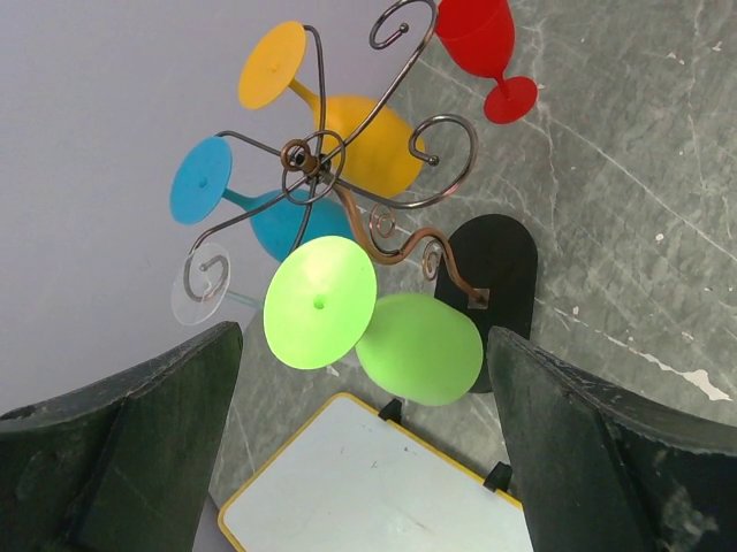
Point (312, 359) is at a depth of 9.3 inches.
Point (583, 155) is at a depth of 21.2 inches.
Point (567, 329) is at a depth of 19.2 inches.
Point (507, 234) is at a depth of 21.4 inches.
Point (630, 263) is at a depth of 18.6 inches.
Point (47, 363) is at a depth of 23.2 inches.
